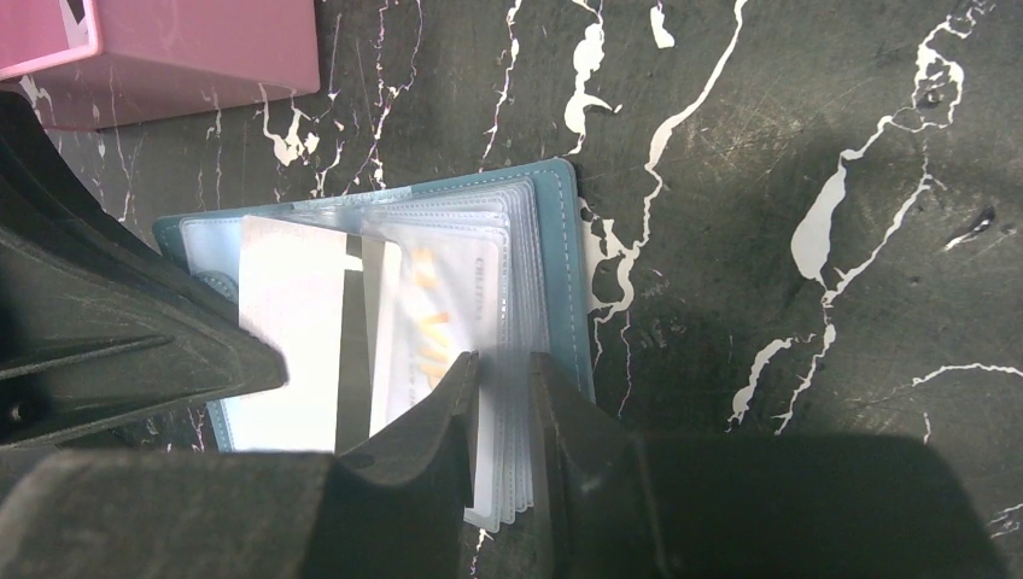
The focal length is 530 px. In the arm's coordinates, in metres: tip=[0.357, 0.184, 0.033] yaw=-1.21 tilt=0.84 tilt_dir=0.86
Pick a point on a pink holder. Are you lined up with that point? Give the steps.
Pink holder: pixel (126, 60)
Spot straight below the gripper: (505, 361)
Error right in the image: about -0.083 m
Error up in the image: about 0.080 m
Image right, in the arm's axes = (cos(yaw), sin(yaw)) = (cos(-1.21), sin(-1.21)) = (0.353, -0.936)
Image up, in the arm's axes = (-sin(yaw), cos(yaw)) = (0.936, 0.353)
Move = error right * image right + error up * image up = -0.083 * (0.353, -0.936) + 0.080 * (0.936, 0.353) = (0.046, 0.106) m
Goal = tip + move = (0.357, 0.184) + (0.046, 0.106) = (0.403, 0.290) m
Distance to move = sqrt(0.046^2 + 0.106^2) = 0.116 m
Lined up (within 0.02 m)? 0.116 >= 0.02, so no
